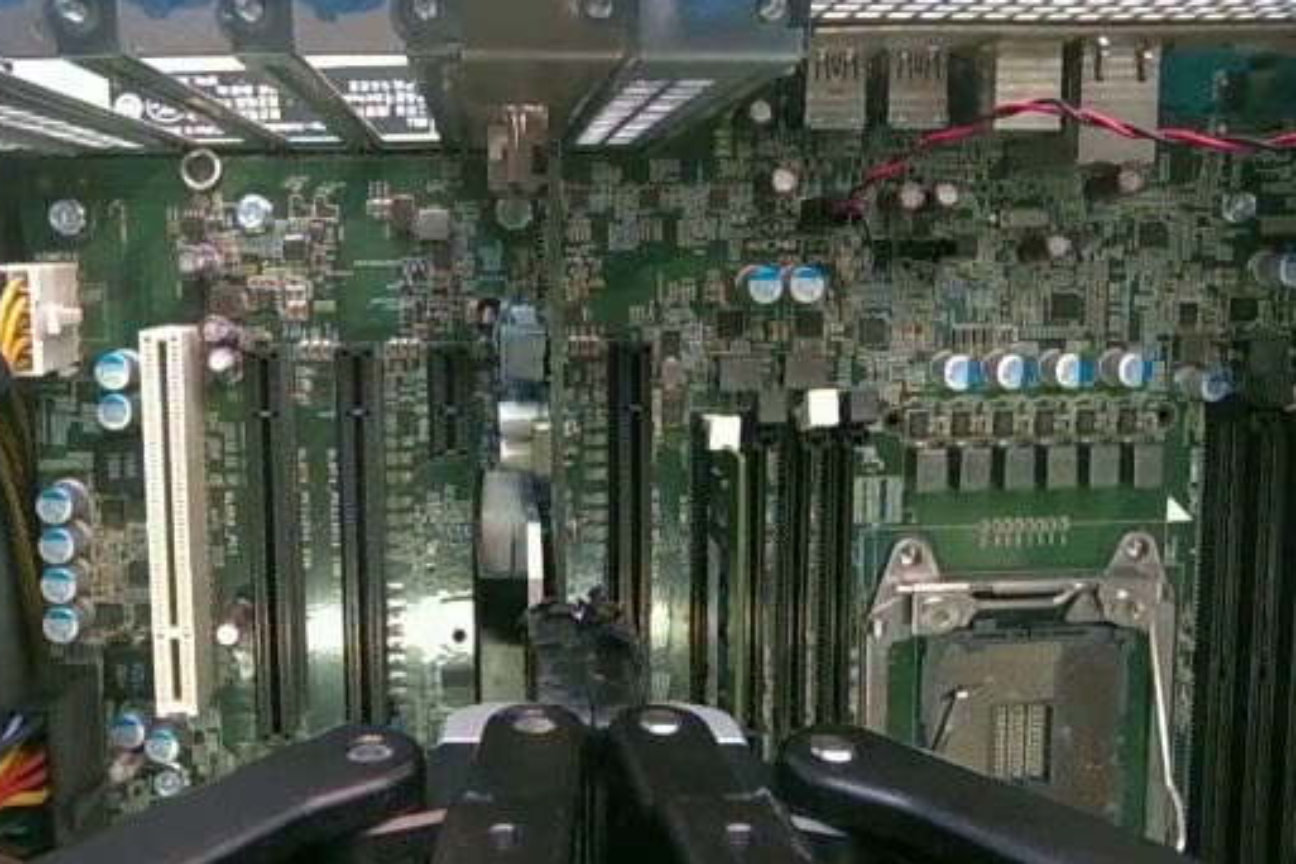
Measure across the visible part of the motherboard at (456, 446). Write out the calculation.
Physical size ≈ 27.4 cm
Opposite edges: (41, 434), (1205, 468)
Apparent size = √((1205 − 41)² + (468 − 434)²) = 1164 px
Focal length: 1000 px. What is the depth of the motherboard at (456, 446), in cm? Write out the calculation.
Depth = focal length × physical size ÷ apparent size = 1000 × 27.4 ÷ 1164 = 23.5 cm
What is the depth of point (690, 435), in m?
0.231
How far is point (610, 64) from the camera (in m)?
0.122
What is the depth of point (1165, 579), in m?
0.238
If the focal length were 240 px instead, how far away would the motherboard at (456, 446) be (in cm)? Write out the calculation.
Depth = focal length × physical size ÷ apparent size = 240 × 27.4 ÷ 1164 = 5.6 cm
